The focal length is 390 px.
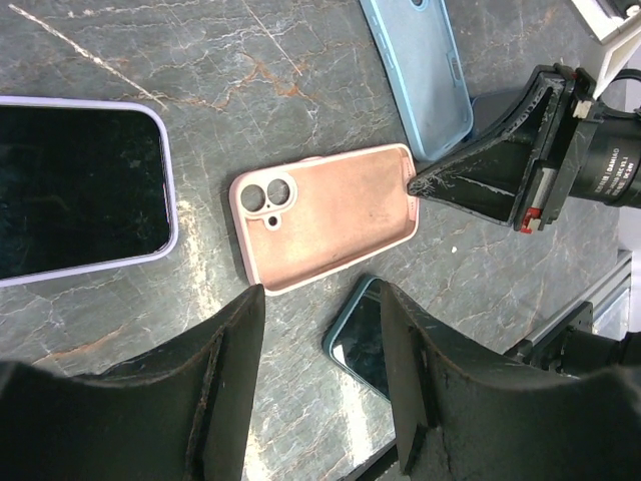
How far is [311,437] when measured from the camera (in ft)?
0.950

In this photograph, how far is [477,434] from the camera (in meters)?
0.057

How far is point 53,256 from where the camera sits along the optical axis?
0.555ft

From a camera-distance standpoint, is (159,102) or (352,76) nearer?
(159,102)

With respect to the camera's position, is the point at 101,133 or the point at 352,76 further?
the point at 352,76

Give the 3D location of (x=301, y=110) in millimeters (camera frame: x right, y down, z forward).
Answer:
(-16, -84, 252)

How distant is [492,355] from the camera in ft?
0.269

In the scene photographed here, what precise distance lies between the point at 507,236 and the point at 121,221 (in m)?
0.385

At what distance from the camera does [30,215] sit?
0.163 metres

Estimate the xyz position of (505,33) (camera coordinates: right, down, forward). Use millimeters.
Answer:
(176, -205, 383)

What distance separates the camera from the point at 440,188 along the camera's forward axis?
296mm

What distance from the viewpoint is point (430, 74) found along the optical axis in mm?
315

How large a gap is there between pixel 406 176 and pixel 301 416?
0.649ft

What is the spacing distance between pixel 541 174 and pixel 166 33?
0.763 ft

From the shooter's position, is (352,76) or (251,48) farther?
(352,76)

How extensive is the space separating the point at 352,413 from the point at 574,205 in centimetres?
43.0

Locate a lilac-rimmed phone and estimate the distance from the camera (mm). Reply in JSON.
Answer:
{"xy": [79, 184], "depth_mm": 172}

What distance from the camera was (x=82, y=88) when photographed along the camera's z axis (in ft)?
0.585
